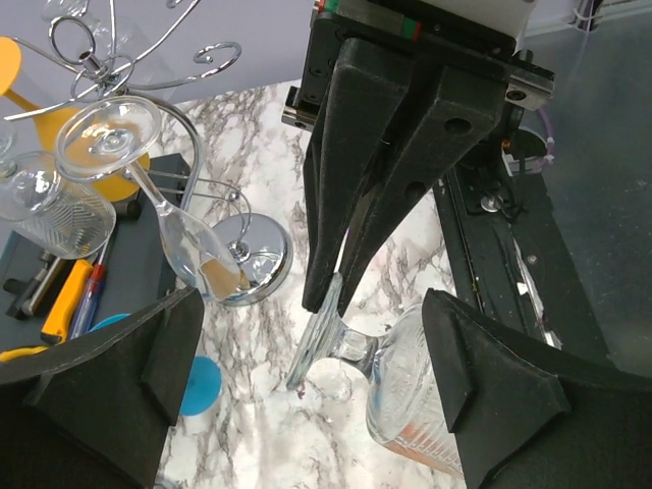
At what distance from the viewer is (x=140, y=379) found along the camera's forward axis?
104mm

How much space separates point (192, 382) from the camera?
51.6 centimetres

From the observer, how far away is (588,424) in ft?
0.190

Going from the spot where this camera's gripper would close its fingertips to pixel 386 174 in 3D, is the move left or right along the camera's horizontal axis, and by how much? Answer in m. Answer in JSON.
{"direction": "right", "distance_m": 0.028}

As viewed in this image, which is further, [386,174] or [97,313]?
[97,313]

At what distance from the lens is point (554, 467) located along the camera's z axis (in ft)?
0.226

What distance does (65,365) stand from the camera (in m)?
0.078

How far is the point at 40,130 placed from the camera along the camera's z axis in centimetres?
37.9

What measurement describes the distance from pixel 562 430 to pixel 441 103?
0.088 m

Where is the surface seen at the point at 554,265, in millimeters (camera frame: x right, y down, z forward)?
(288, 20, 507)

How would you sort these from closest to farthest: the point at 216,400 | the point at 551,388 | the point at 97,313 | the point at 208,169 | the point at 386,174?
the point at 551,388, the point at 386,174, the point at 216,400, the point at 97,313, the point at 208,169

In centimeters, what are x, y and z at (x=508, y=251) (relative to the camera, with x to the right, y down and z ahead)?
(23.9, 0.2, 52.9)

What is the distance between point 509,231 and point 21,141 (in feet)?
1.763

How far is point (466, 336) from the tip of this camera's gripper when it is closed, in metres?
0.060

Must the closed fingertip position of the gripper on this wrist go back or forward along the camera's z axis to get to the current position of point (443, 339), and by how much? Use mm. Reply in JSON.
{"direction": "back", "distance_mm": 19}

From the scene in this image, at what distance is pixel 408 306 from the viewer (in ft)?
1.701

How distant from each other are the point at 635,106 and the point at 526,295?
365 millimetres

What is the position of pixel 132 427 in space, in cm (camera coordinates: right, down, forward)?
(-5.0, 4.5, 10.0)

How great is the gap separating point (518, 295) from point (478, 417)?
1.464 feet

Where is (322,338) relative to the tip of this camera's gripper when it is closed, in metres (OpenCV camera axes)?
(0.004, 0.019, 0.023)

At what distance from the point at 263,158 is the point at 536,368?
661 millimetres

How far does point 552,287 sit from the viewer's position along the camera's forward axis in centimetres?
49.4

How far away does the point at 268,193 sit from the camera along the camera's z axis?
2.144 feet

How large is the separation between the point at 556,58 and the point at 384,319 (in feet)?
1.801

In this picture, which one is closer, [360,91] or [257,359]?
[360,91]

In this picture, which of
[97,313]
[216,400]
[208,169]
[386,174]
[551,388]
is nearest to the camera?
[551,388]

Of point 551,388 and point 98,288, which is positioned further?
point 98,288
